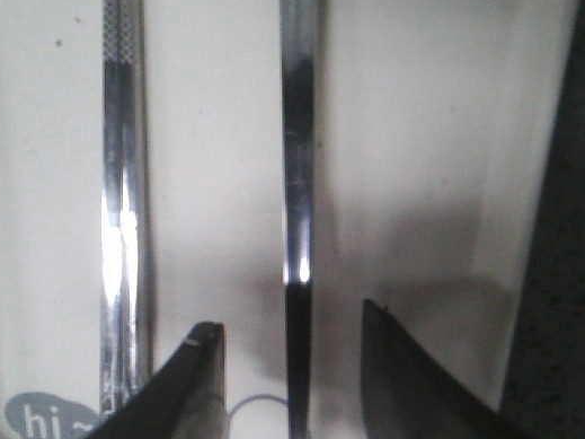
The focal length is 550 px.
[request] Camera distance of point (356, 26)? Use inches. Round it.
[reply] 5 in
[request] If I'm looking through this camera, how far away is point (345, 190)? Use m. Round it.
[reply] 0.13 m
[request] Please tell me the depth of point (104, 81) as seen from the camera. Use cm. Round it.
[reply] 14 cm
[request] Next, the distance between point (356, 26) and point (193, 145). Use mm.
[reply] 48 mm
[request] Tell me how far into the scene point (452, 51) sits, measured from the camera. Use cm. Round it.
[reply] 12 cm
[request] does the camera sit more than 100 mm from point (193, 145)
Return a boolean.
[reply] True
